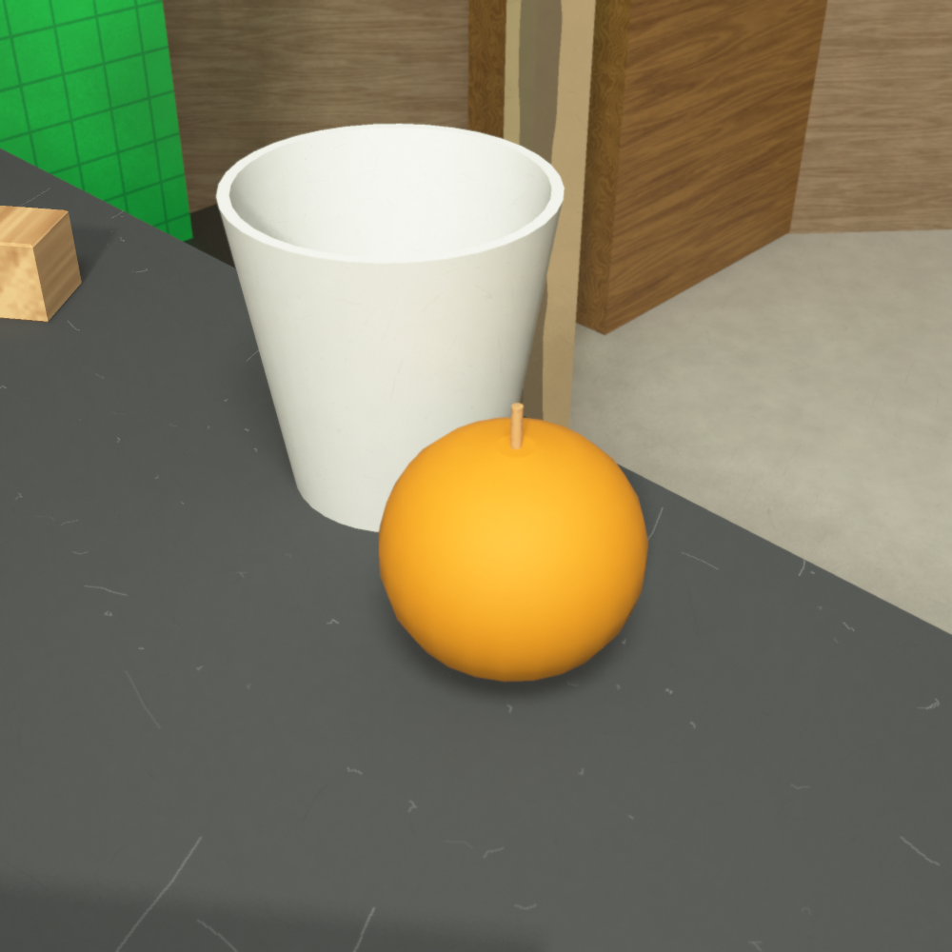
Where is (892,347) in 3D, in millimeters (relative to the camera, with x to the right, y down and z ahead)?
(716, -222, 2217)

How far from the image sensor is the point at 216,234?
6.219ft

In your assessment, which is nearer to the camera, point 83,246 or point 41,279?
point 41,279

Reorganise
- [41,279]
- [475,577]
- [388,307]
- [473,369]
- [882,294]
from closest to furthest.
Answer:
1. [475,577]
2. [388,307]
3. [473,369]
4. [41,279]
5. [882,294]

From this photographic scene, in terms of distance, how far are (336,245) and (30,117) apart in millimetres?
1419

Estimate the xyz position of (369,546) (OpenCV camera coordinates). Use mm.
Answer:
(-28, 19, 339)

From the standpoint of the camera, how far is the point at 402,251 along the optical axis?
1.202ft

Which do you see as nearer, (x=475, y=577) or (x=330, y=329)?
(x=475, y=577)

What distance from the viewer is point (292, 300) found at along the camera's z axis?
0.298m

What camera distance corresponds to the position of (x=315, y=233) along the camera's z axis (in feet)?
1.166

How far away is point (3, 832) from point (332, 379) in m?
0.124

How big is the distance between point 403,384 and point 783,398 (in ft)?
6.053

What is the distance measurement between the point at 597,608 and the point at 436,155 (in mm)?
146

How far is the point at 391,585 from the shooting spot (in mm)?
282

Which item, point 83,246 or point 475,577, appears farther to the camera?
point 83,246

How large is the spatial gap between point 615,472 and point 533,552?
0.105 ft

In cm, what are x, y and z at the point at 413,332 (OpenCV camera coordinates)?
(-1.4, -3.3, 29.8)

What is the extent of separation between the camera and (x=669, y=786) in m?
0.274

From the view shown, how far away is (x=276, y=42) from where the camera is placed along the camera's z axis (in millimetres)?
2281

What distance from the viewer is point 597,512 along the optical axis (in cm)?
27.1

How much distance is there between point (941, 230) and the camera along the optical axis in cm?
260.2

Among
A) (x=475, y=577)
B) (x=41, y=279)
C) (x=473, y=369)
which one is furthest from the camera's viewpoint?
(x=41, y=279)

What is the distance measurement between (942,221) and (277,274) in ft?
8.348
